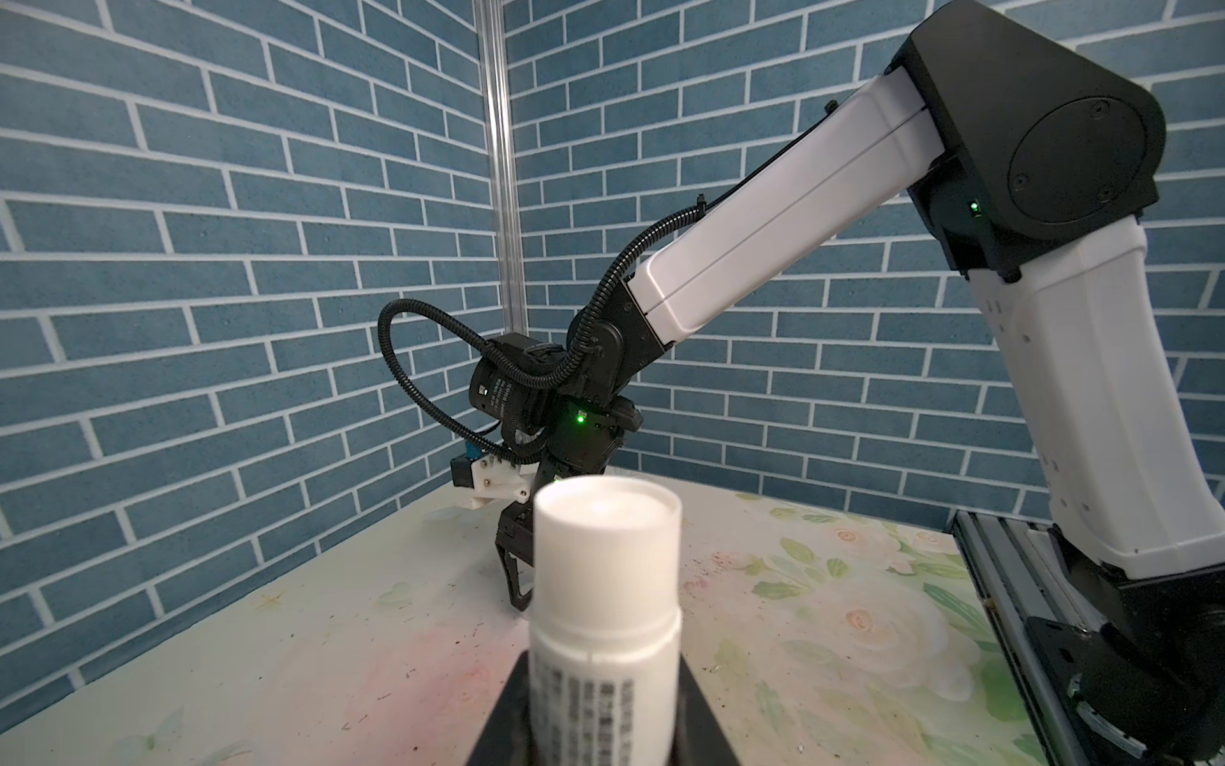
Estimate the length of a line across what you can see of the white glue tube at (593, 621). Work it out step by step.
Actual span ≈ 2.3 cm
Endpoints: (530, 621), (681, 621)
Apparent span = 681 − 530 = 151 px
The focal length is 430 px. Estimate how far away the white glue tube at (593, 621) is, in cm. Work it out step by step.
Depth = focal length × actual span ÷ apparent span = 430 × 2.3 ÷ 151 = 6.5 cm
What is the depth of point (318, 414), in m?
0.546
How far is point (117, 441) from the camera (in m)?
0.394
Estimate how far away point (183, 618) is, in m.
0.453
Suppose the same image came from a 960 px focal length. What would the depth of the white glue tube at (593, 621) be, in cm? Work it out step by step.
Depth = focal length × actual span ÷ apparent span = 960 × 2.3 ÷ 151 = 14.6 cm
